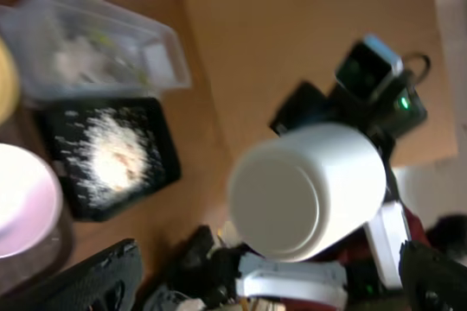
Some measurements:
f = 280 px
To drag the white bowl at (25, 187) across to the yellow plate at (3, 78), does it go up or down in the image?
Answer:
Up.
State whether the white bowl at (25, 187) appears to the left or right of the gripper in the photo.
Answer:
Left.
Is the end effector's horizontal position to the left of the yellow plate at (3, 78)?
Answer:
No.
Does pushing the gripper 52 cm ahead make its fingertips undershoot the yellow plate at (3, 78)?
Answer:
No.
